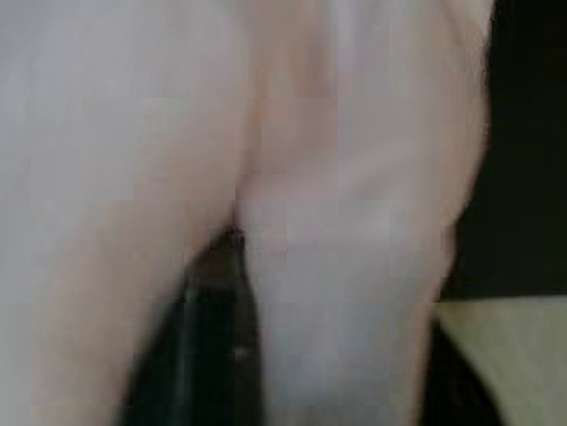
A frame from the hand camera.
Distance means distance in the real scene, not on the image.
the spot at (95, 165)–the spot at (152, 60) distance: 0.02 meters
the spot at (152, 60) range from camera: 0.10 meters
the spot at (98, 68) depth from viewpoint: 0.10 meters
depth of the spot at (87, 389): 0.07 meters
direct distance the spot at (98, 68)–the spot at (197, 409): 0.05 meters
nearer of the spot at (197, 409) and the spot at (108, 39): the spot at (197, 409)
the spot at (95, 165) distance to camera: 0.09 meters
